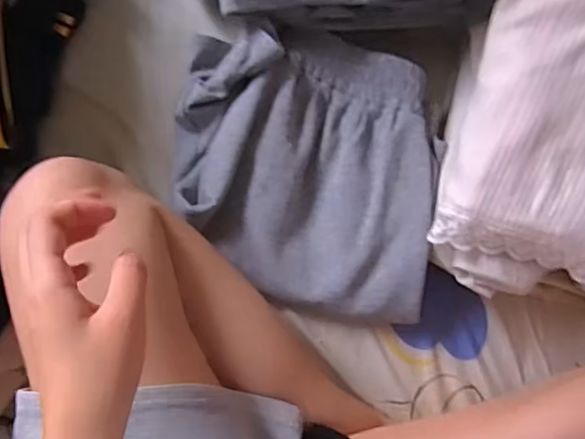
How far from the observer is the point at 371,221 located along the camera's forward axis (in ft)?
1.671

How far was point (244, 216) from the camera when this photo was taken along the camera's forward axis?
1.671 ft

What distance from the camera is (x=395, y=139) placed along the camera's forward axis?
0.521 m

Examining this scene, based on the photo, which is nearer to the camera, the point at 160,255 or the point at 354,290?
the point at 160,255

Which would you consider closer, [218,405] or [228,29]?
[218,405]

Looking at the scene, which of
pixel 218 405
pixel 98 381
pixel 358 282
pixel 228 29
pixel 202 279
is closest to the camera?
pixel 98 381

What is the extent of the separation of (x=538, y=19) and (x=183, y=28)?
292mm

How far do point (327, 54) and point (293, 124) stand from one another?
0.219 ft

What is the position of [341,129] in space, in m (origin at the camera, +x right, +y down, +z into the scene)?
(0.040, -0.072, 0.531)

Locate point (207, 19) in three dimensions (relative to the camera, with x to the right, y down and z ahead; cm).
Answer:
(-7.9, -17.3, 56.7)

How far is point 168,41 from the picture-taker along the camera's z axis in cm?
55.6

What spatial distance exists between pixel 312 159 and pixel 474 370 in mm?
244

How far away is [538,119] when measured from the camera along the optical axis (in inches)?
18.06

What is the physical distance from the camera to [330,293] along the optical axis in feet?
1.658

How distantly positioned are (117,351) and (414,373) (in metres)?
0.342

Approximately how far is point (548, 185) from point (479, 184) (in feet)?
0.162

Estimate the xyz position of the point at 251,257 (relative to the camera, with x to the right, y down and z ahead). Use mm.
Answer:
(-37, 35, 507)

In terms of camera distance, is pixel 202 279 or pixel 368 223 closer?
pixel 202 279

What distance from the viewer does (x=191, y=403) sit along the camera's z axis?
0.386 metres

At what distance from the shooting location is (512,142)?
18.09 inches

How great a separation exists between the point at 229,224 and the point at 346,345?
0.498 ft

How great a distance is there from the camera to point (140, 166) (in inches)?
20.66

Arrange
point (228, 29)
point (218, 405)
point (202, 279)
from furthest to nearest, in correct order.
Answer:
point (228, 29), point (202, 279), point (218, 405)
